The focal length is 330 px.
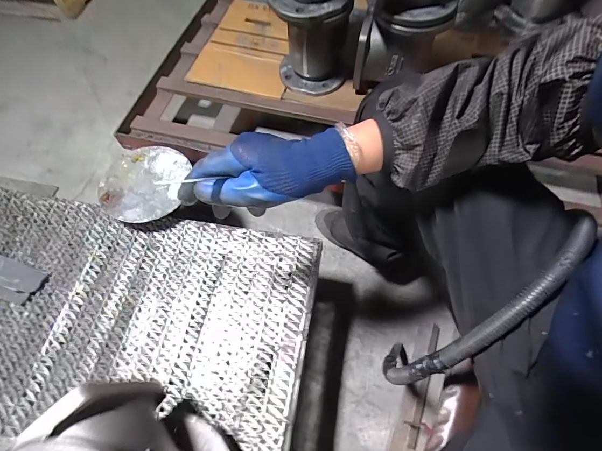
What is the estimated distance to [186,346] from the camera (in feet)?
1.668

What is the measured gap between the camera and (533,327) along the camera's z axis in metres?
0.324

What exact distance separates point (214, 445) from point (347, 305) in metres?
0.397

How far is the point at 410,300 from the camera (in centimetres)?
73.0

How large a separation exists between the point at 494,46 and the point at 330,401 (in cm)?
100.4

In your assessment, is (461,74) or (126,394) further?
(126,394)

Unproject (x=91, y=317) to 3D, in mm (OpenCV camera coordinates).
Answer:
(-343, 151, 534)

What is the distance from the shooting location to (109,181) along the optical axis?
60.2 cm

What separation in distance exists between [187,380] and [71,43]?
1341 millimetres

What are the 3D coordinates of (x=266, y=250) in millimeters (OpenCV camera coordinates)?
(-61, 44, 575)

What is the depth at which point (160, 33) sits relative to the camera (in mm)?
1014

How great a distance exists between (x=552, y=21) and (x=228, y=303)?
3.629ft

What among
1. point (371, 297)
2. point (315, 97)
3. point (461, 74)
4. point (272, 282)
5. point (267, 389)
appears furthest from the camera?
point (315, 97)

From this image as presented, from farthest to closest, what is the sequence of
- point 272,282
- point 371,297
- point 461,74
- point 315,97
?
point 315,97, point 371,297, point 272,282, point 461,74

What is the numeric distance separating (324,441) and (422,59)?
2.974 ft

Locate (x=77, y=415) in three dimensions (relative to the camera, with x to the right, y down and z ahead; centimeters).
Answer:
(-20.5, 17.4, 30.0)

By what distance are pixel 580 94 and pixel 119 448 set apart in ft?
1.613

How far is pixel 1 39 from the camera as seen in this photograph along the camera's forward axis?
1.170 meters

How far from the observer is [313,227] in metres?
0.826

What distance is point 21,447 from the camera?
275 millimetres

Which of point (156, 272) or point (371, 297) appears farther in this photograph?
point (371, 297)

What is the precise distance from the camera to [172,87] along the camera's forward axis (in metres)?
0.889

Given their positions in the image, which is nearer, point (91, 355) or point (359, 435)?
point (91, 355)
